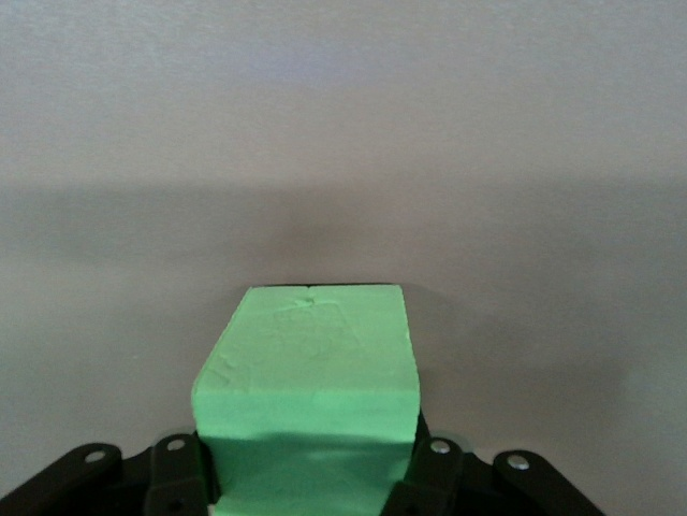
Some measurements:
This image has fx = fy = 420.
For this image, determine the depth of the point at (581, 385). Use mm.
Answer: 182 millimeters, roughly.
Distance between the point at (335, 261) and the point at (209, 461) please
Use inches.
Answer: I get 3.2 inches.
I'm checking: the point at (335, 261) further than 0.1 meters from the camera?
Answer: Yep
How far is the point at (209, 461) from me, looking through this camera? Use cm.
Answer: Close to 11.9 centimeters.
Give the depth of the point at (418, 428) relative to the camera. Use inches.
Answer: About 5.0 inches.
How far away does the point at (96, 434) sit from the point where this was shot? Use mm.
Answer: 207 millimeters.
